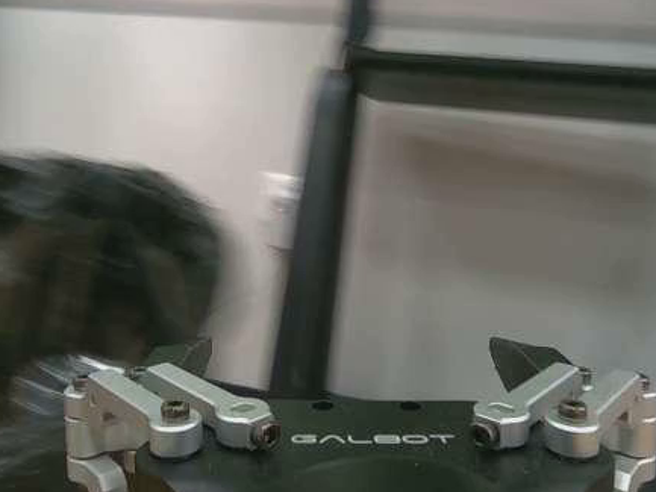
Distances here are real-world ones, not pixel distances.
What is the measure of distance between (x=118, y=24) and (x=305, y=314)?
66.5 centimetres

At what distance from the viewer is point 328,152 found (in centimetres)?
71.9

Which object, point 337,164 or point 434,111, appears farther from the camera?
point 434,111

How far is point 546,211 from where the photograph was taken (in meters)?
0.922

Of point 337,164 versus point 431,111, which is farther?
point 431,111

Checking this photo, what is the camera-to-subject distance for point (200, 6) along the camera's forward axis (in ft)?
3.257

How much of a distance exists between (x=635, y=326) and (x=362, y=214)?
45.4cm

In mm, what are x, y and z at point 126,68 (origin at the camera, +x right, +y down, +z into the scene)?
(-357, -314, 1029)

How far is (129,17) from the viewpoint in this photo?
1.019 meters

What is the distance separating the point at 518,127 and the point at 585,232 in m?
0.191

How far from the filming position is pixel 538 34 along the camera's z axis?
90.0 cm

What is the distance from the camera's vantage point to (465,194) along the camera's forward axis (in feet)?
3.092

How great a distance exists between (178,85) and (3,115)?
35.3 cm

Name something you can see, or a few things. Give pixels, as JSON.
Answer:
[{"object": "bin", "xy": [28, 255]}]

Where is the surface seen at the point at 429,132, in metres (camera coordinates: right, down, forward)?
(0.162, -0.183, 0.943)

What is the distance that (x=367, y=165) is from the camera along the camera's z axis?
967mm

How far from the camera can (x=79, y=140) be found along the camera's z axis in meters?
1.059

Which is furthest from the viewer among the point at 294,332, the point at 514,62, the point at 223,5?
the point at 223,5
